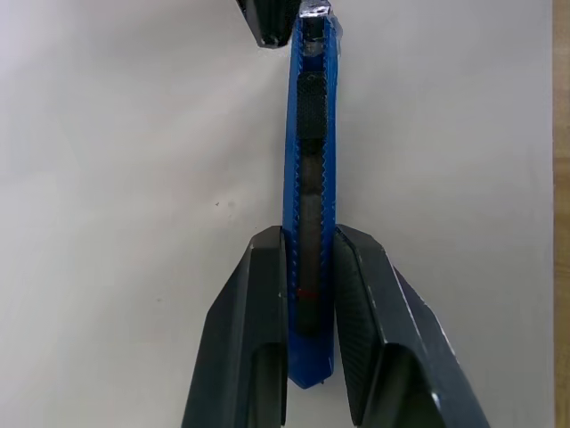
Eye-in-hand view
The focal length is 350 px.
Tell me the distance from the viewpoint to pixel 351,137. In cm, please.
11.2 cm
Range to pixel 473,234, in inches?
3.8 in
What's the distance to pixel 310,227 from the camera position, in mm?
92 mm
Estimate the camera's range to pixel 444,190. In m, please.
0.100 m
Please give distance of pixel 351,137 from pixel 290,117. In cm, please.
2.2 cm
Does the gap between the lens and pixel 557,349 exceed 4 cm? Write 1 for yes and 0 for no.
1
